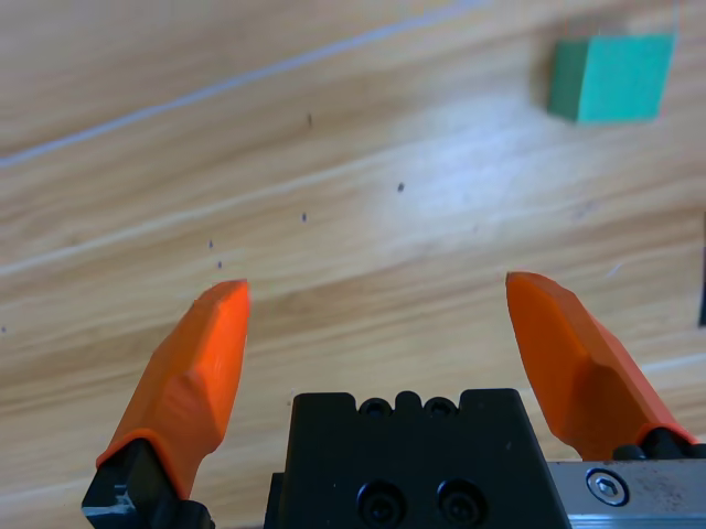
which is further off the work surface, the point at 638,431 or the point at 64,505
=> the point at 638,431
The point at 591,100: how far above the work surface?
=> 4.1cm
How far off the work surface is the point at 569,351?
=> 19.4cm
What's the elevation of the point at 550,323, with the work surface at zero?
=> 18.3cm
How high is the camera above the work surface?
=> 27.5cm
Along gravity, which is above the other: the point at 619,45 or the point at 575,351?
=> the point at 575,351
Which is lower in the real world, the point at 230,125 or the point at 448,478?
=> the point at 230,125
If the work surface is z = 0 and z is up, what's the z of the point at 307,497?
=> 23.4cm
